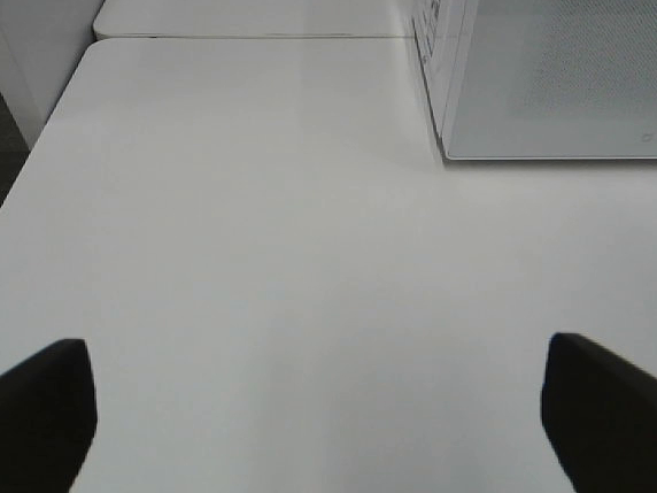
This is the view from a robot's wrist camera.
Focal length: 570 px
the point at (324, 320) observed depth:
0.386 meters
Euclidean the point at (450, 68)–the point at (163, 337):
0.299 meters
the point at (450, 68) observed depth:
0.451 meters
